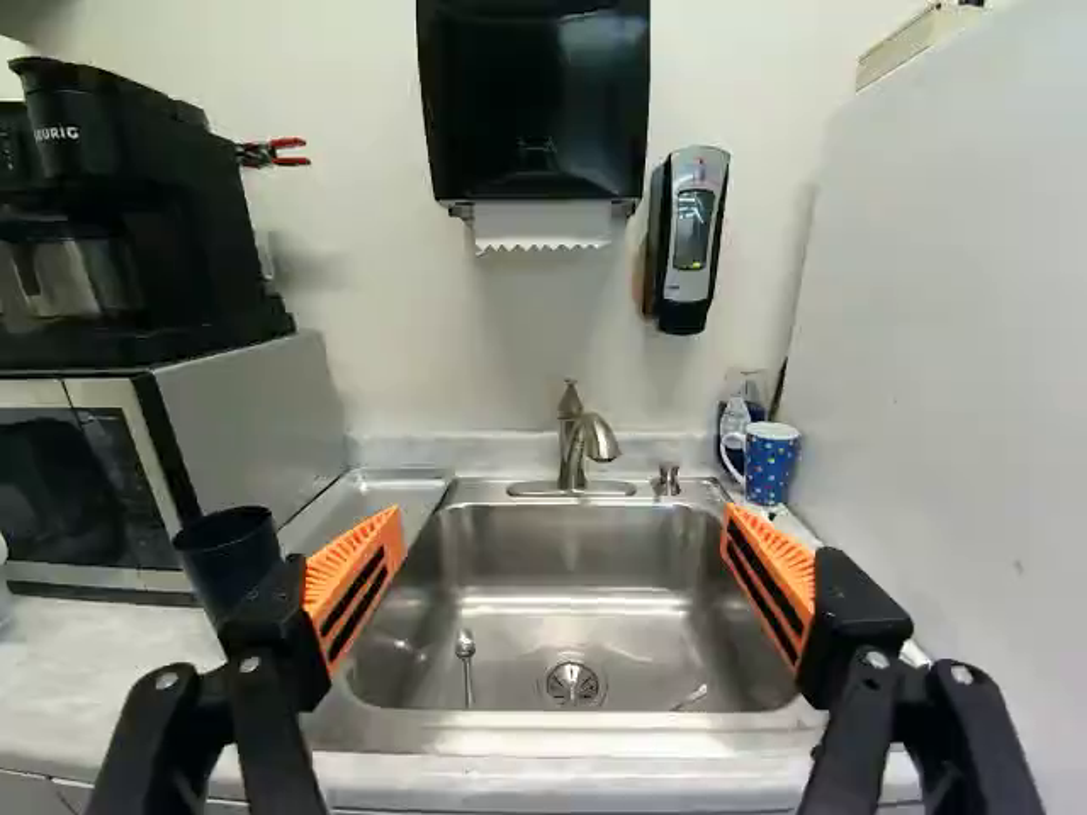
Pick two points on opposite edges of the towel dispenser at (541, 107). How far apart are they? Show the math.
Physical size ~ 28.9 cm
Opposite edges: (423, 107), (647, 107)
Size in pixels = 647 - 423 = 224 px
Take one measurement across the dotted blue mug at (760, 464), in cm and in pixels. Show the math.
Physical size ~ 15.2 cm
Opposite edges: (756, 502), (765, 421)
Size in pixels = sqrt((765 - 756)**2 + (502 - 421)**2) = 81 px
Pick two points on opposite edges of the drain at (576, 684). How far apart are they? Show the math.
Physical size ~ 9.6 cm
Opposite edges: (544, 684), (602, 684)
Size in pixels = 602 - 544 = 58 px
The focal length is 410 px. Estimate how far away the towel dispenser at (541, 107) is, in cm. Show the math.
Distance = focal length * physical size / size in pixels = 410 * 28.9 / 224 = 52.9 cm
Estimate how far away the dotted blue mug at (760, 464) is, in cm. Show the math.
Distance = focal length * physical size / size in pixels = 410 * 15.2 / 81 = 76.9 cm
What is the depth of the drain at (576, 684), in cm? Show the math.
Distance = focal length * physical size / size in pixels = 410 * 9.6 / 58 = 67.9 cm
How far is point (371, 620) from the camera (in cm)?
53.6
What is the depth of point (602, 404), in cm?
88.5
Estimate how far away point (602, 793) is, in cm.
35.2
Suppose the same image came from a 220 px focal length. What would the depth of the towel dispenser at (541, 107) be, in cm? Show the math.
Distance = focal length * physical size / size in pixels = 220 * 28.9 / 224 = 28.4 cm
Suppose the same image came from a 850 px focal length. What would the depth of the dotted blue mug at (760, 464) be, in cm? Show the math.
Distance = focal length * physical size / size in pixels = 850 * 15.2 / 81 = 159.5 cm
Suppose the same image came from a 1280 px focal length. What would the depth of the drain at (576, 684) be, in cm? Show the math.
Distance = focal length * physical size / size in pixels = 1280 * 9.6 / 58 = 211.9 cm
